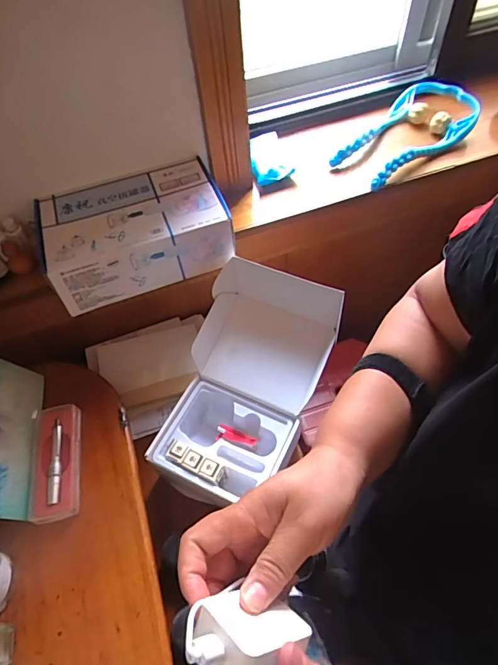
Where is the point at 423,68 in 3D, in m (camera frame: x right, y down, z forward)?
(0.503, -0.761, 1.207)

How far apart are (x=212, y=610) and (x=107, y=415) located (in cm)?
54.0

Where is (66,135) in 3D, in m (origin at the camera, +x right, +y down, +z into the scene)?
(-0.346, -0.375, 0.796)

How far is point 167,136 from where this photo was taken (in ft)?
2.690

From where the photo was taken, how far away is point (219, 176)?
2.981 feet

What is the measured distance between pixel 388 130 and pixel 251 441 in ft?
2.787

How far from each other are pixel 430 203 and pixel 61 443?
3.108 ft

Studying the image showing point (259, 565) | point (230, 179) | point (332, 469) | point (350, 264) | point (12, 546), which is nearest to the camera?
point (259, 565)

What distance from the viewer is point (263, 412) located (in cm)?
73.7

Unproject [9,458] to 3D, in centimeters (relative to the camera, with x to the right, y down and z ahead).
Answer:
(-37.0, 19.4, 64.7)

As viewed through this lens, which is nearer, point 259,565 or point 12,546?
point 259,565

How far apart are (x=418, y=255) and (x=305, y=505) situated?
1028mm

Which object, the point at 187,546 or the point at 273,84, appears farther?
the point at 273,84

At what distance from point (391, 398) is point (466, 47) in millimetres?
1256

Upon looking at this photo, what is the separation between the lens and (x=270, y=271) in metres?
0.729

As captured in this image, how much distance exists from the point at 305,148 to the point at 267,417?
2.611 ft

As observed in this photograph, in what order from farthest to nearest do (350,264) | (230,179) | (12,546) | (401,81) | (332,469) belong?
(401,81)
(350,264)
(230,179)
(12,546)
(332,469)

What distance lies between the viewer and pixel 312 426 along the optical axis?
108.2 centimetres

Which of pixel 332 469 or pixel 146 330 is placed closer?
pixel 332 469

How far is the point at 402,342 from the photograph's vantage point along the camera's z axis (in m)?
0.374

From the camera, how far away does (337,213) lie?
92.0 cm

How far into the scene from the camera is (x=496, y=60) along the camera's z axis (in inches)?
47.06

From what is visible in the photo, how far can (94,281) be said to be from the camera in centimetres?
69.7
